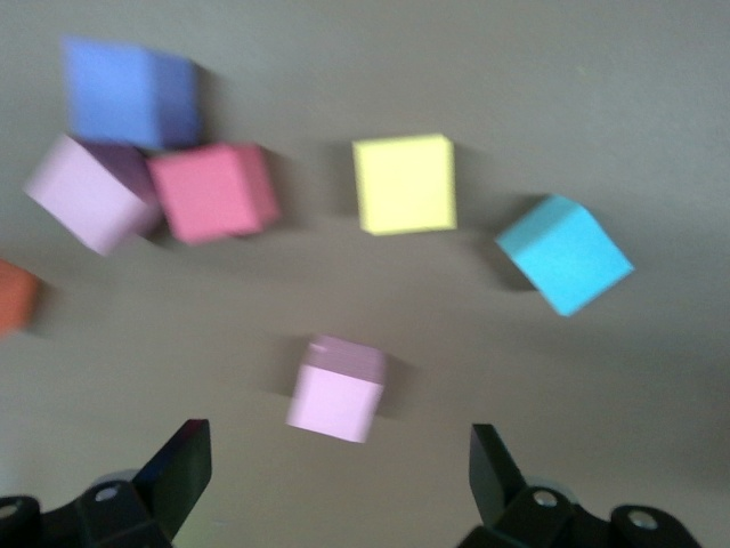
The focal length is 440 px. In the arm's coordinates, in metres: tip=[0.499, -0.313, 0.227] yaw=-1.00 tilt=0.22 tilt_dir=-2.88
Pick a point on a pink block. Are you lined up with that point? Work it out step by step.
Pink block: at (95, 187)
Spot straight below the gripper: (374, 270)
Error right in the picture ≈ -0.200 m
Error up in the picture ≈ 0.080 m
Picture right, in the arm's axes = (cos(yaw), sin(yaw)) = (cos(-1.00), sin(-1.00)) = (0.540, -0.841)
Picture up, in the arm's axes = (-sin(yaw), cos(yaw)) = (0.841, 0.540)
Move = error right × picture right + error up × picture up = -0.200 × (0.540, -0.841) + 0.080 × (0.841, 0.540) = (-0.041, 0.211) m
Goal = tip + move = (0.499, -0.313) + (-0.041, 0.211) = (0.458, -0.102) m
Distance to move = √((-0.041)² + 0.211²) = 0.215 m
Lined up (within 0.02 m)? 0.215 ≥ 0.02, so no
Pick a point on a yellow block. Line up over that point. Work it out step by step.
Yellow block: at (404, 174)
Spot straight below the gripper: (374, 270)
Error right in the picture ≈ 0.025 m
Error up in the picture ≈ 0.086 m
Picture right, in the arm's axes = (cos(yaw), sin(yaw)) = (cos(-1.00), sin(-1.00)) = (0.540, -0.841)
Picture up, in the arm's axes = (-sin(yaw), cos(yaw)) = (0.841, 0.540)
Move = error right × picture right + error up × picture up = 0.025 × (0.540, -0.841) + 0.086 × (0.841, 0.540) = (0.086, 0.025) m
Goal = tip + move = (0.499, -0.313) + (0.086, 0.025) = (0.585, -0.288) m
Distance to move = √(0.086² + 0.025²) = 0.090 m
Lined up to begin with (within 0.02 m)? 0.090 ≥ 0.02, so no
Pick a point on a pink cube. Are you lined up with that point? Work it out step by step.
Pink cube: at (217, 194)
Spot straight below the gripper: (374, 270)
Error right in the picture ≈ -0.109 m
Error up in the picture ≈ 0.073 m
Picture right, in the arm's axes = (cos(yaw), sin(yaw)) = (cos(-1.00), sin(-1.00)) = (0.540, -0.841)
Picture up, in the arm's axes = (-sin(yaw), cos(yaw)) = (0.841, 0.540)
Move = error right × picture right + error up × picture up = -0.109 × (0.540, -0.841) + 0.073 × (0.841, 0.540) = (0.003, 0.131) m
Goal = tip + move = (0.499, -0.313) + (0.003, 0.131) = (0.502, -0.182) m
Distance to move = √(0.003² + 0.131²) = 0.131 m
Lined up (within 0.02 m)? 0.131 ≥ 0.02, so no
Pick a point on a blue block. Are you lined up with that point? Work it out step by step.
Blue block: at (561, 248)
Spot straight below the gripper: (374, 270)
Error right in the picture ≈ 0.134 m
Error up in the picture ≈ 0.036 m
Picture right, in the arm's axes = (cos(yaw), sin(yaw)) = (cos(-1.00), sin(-1.00)) = (0.540, -0.841)
Picture up, in the arm's axes = (-sin(yaw), cos(yaw)) = (0.841, 0.540)
Move = error right × picture right + error up × picture up = 0.134 × (0.540, -0.841) + 0.036 × (0.841, 0.540) = (0.103, -0.093) m
Goal = tip + move = (0.499, -0.313) + (0.103, -0.093) = (0.602, -0.406) m
Distance to move = √(0.103² + (-0.093)²) = 0.139 m
Lined up (within 0.02 m)? 0.139 ≥ 0.02, so no
